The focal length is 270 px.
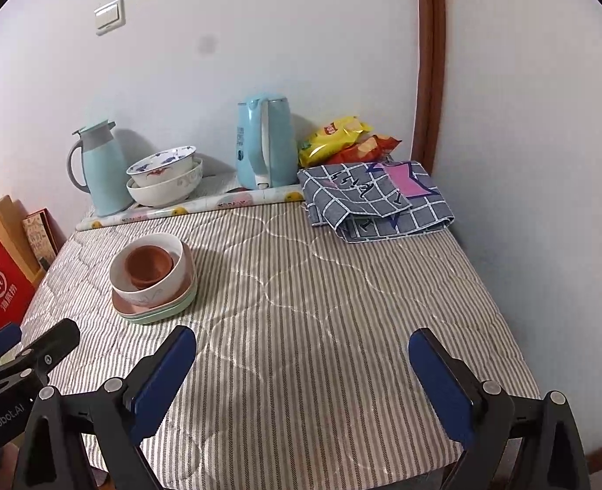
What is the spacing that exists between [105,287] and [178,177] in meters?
0.265

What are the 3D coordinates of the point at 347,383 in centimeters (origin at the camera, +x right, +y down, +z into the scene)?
(5.2, 15.4, 27.2)

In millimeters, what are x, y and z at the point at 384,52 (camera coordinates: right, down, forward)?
(210, -492, 538)

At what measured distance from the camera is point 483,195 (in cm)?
49.0

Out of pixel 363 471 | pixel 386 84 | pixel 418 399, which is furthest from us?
pixel 386 84

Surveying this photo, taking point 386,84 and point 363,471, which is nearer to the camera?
point 363,471

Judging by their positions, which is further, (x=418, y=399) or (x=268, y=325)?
(x=268, y=325)

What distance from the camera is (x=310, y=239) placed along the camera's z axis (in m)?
0.465

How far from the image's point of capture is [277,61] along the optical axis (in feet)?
1.770

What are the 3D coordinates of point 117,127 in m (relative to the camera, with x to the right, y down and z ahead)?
(-0.500, -0.325, 0.561)

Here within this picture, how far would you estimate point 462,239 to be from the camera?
1.947 feet

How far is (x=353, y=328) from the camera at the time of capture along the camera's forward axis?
12.88 inches

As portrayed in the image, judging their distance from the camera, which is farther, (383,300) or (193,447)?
(383,300)

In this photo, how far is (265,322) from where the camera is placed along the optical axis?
13.40 inches

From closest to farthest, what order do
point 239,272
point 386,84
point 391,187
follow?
point 239,272 < point 391,187 < point 386,84

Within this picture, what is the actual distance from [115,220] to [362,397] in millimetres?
619

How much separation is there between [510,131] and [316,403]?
55.1 centimetres

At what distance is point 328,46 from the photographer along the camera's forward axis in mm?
525

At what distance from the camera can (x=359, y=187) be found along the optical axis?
50.1cm

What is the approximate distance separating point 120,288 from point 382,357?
355mm

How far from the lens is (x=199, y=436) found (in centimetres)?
22.3

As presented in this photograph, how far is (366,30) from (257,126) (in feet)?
1.318

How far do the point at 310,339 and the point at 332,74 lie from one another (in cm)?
60.0
